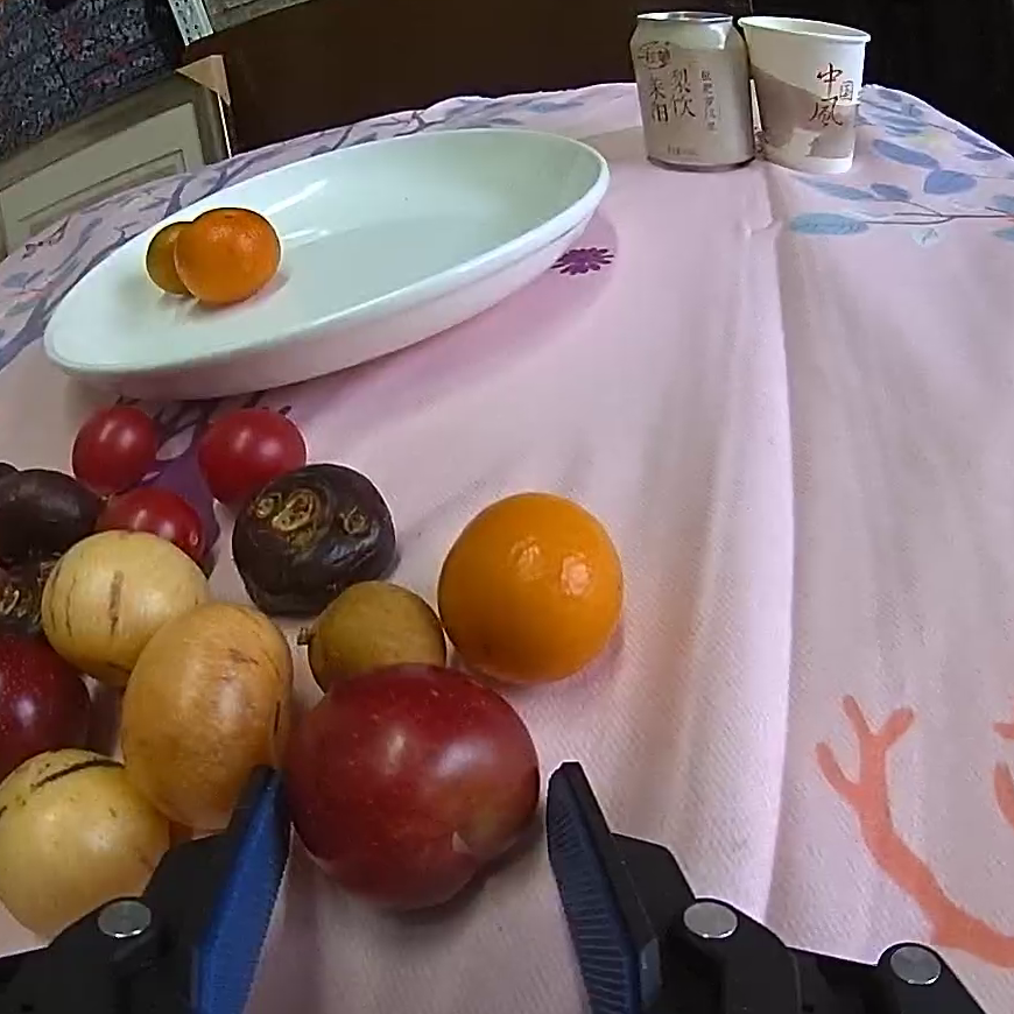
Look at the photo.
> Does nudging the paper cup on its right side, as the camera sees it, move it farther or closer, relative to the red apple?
closer
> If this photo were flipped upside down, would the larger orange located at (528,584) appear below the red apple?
yes
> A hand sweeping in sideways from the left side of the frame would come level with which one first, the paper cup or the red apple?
the red apple
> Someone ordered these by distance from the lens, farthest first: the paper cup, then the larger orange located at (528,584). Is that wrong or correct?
correct
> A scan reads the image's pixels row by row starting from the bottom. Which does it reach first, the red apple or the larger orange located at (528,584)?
the red apple
